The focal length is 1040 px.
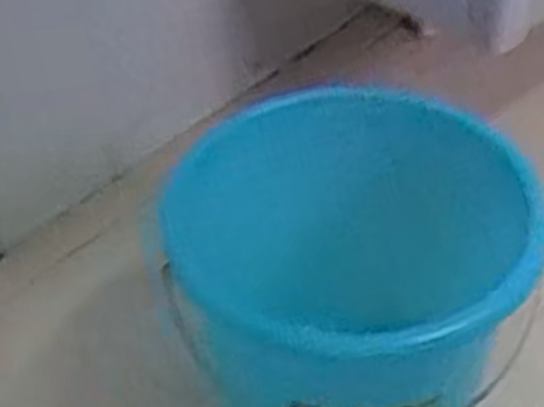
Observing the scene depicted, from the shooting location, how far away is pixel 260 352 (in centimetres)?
89.6

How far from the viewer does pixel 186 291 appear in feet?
3.026

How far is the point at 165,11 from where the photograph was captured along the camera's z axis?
1317mm

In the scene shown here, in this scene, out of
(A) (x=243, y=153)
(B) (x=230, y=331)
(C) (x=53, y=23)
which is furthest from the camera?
(C) (x=53, y=23)

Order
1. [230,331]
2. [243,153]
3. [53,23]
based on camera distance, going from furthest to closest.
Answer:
1. [53,23]
2. [243,153]
3. [230,331]

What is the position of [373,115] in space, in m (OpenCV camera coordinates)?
(0.097, -0.083, 1.015)

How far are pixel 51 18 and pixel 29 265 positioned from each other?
31.9 centimetres

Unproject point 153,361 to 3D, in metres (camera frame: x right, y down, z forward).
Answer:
(-0.149, 0.199, 1.296)

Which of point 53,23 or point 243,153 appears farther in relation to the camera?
point 53,23

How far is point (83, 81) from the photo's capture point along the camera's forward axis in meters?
1.448

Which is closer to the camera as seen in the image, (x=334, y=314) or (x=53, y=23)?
(x=334, y=314)

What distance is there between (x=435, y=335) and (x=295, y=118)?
0.252 meters

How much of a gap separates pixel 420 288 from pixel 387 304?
34mm

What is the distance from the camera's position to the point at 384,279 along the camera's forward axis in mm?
953

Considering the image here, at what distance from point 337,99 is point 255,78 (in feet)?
1.920

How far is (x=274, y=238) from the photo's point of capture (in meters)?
0.972

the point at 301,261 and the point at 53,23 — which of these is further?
the point at 53,23

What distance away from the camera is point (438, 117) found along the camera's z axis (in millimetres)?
1026

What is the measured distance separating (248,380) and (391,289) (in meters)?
0.155

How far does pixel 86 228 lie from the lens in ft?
4.415

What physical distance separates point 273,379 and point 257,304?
0.070 metres

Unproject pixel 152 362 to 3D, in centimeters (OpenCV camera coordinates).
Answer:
(-15.1, 20.0, 129.5)

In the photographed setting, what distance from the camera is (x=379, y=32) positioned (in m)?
1.489
